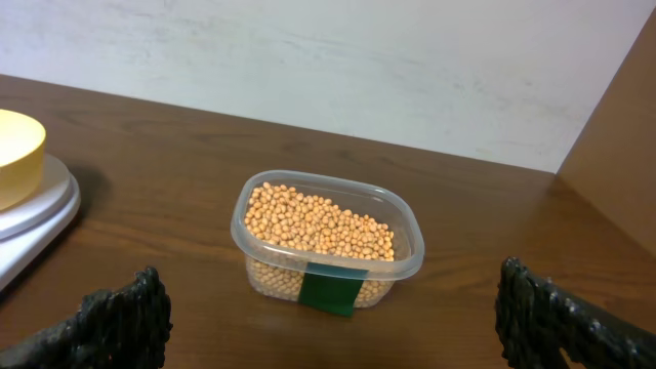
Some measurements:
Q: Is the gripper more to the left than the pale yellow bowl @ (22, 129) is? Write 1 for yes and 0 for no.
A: 0
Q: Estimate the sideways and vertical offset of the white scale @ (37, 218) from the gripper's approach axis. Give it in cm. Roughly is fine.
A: 23 cm left, 7 cm down
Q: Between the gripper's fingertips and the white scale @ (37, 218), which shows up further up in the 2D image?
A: the white scale @ (37, 218)
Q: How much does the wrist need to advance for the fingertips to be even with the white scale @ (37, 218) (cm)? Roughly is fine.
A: about 16 cm
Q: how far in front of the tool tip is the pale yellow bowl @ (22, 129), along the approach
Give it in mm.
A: about 204 mm
